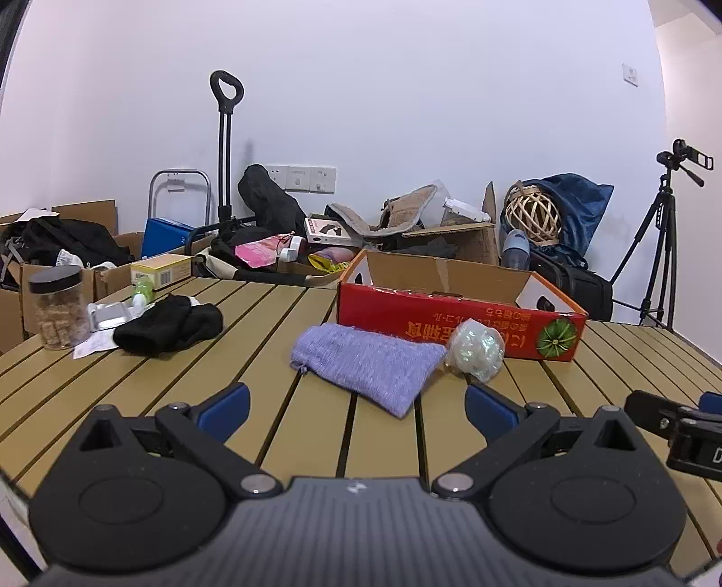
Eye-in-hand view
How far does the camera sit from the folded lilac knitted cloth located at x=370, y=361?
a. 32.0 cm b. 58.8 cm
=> a.
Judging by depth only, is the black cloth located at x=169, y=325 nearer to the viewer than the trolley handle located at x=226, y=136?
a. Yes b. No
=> a.
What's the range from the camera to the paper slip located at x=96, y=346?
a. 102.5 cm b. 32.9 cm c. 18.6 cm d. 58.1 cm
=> b.
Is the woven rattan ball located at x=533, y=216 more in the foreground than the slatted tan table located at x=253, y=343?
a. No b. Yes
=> a.
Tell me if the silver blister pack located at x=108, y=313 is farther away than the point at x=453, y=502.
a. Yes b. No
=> a.
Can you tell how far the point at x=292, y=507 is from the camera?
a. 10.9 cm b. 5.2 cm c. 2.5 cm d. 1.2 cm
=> b.
